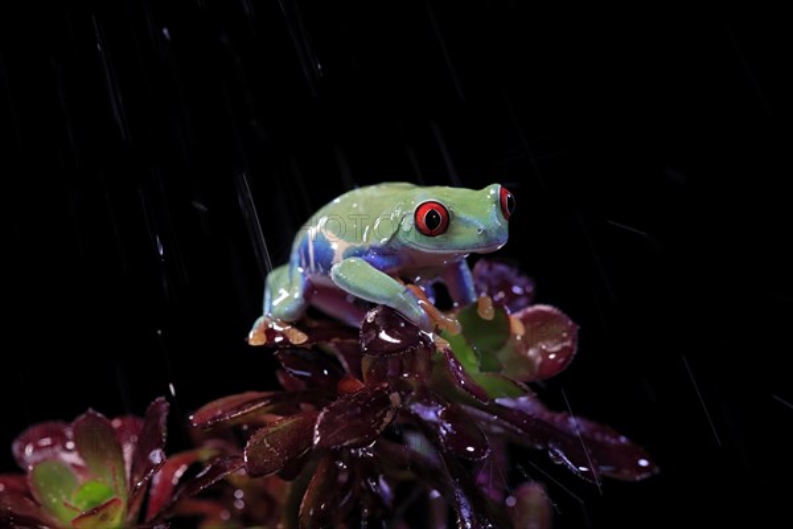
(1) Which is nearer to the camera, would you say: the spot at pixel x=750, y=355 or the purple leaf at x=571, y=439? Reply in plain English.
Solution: That's the purple leaf at x=571, y=439.
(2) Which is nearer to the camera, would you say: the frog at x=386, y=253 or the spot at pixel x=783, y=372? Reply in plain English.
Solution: That's the frog at x=386, y=253.
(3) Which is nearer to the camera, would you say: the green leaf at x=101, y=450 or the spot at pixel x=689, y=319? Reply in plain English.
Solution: That's the green leaf at x=101, y=450.
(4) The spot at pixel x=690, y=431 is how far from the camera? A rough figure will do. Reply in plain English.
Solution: Somewhere near 9 inches.
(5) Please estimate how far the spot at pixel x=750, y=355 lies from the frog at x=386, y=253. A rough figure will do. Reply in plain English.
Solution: The distance is about 5 inches.
